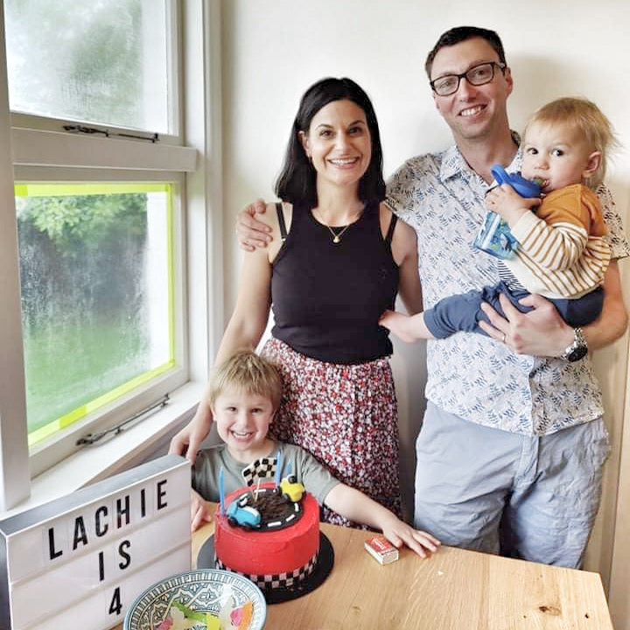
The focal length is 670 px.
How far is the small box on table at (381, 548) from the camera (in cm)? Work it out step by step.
Edge pixels: (368, 538), (394, 561)
Actual span ≈ 6.6 cm
Apparent span = √((394 − 368)² + (561 − 538)²) = 35 px
Distance = focal length × actual span ÷ apparent span = 670 × 6.6 ÷ 35 = 126.3 cm
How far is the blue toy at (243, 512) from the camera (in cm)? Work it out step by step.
Edge pixels: (231, 501), (255, 529)
Actual span ≈ 6.2 cm
Apparent span = √((255 − 231)² + (529 − 501)²) = 37 px
Distance = focal length × actual span ÷ apparent span = 670 × 6.2 ÷ 37 = 112.3 cm
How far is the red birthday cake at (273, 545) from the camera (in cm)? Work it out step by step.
Edge pixels: (264, 482), (264, 589)
Actual span ≈ 18.2 cm
Apparent span = 589 − 482 = 107 px
Distance = focal length × actual span ÷ apparent span = 670 × 18.2 ÷ 107 = 114.0 cm
